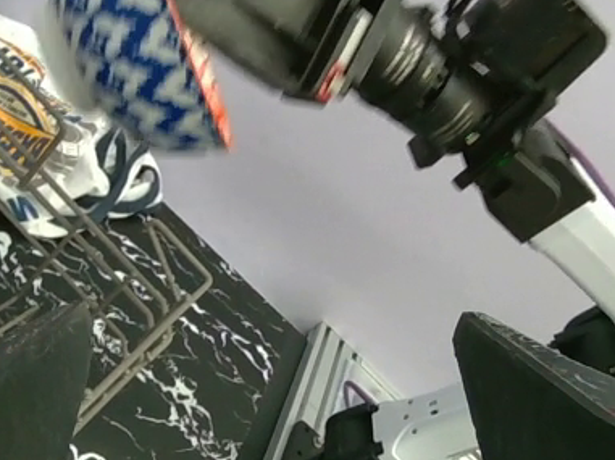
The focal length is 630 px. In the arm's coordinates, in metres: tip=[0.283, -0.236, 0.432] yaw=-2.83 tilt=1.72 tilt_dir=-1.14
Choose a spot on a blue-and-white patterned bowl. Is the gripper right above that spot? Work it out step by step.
Blue-and-white patterned bowl: pixel (144, 66)
Where the gripper would land: below the picture
Gap right in the picture ≈ -0.048 m
Gap up in the picture ≈ 0.104 m
Picture right, in the arm's axes = (cos(yaw), sin(yaw)) = (cos(-2.83), sin(-2.83)) = (-0.952, -0.307)
Picture up, in the arm's axes = (-sin(yaw), cos(yaw)) = (0.307, -0.952)
Move = gap right × picture right + gap up × picture up = -0.048 × (-0.952, -0.307) + 0.104 × (0.307, -0.952) = (0.078, -0.084) m
Target = tip + move = (0.283, -0.236) + (0.078, -0.084) = (0.361, -0.320) m
Distance to move = √(0.078² + (-0.084)²) = 0.115 m
Lined up (within 0.02 m)? 0.115 ≥ 0.02, so no
